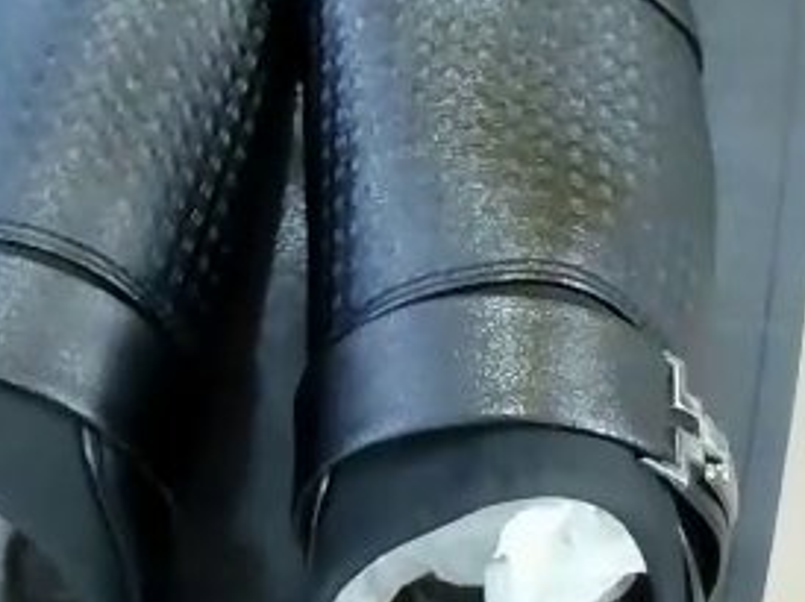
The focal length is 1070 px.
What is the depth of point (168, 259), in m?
0.181
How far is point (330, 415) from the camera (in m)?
0.166
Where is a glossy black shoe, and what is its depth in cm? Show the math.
Location: (512, 212)
Endpoints: (312, 361), (683, 361)
Size in pixels = 683 - 312 = 371 px
Physical size: about 5.9 cm
Depth = focal length * physical size / size in pixels = 1070 * 5.9 / 371 = 17.0 cm
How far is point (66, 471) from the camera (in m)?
0.158
